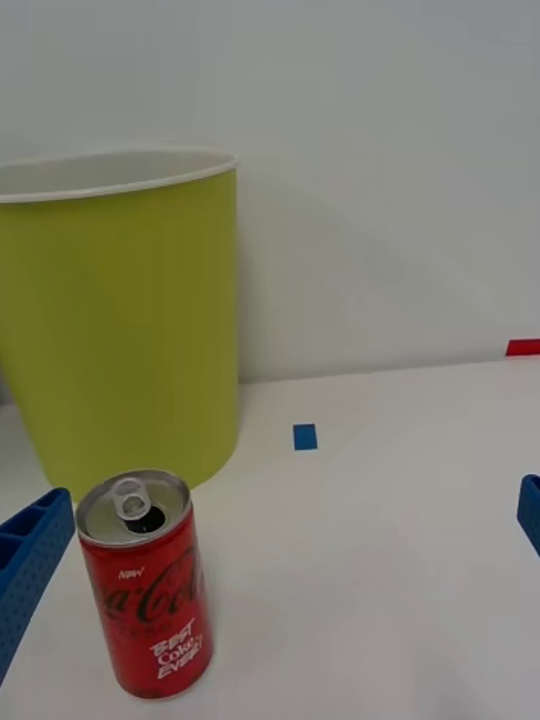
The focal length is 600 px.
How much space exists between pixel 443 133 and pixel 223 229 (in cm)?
23.3

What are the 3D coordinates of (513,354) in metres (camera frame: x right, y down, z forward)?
(0.251, -0.006, 0.606)

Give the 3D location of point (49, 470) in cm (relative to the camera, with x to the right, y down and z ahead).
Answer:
(-16.3, 8.1, 45.4)

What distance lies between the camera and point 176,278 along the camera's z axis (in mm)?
372

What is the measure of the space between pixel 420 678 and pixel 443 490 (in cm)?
15.0

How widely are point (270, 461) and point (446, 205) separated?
0.275m

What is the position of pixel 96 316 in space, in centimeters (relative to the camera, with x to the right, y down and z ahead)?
(-10.4, -2.7, 36.5)

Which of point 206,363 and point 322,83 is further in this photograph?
point 322,83

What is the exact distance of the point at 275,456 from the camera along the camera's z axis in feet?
1.588

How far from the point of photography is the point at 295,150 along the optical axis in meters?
0.497

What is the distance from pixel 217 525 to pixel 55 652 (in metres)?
0.123

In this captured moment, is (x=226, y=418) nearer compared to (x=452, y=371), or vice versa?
(x=226, y=418)

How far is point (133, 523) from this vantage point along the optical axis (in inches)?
10.71

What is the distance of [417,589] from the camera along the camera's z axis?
0.355 meters

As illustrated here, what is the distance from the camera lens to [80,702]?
12.22 inches

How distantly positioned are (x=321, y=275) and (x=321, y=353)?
81mm

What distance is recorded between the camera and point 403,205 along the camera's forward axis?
0.525 metres

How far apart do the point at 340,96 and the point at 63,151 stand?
232 mm

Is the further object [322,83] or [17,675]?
[322,83]

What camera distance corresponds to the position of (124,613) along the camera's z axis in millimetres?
277

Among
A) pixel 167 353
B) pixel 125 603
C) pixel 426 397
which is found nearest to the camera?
pixel 125 603

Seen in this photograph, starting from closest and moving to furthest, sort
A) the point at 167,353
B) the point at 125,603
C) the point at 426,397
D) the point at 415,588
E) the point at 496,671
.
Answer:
1. the point at 125,603
2. the point at 496,671
3. the point at 415,588
4. the point at 167,353
5. the point at 426,397

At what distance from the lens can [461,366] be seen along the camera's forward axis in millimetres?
593
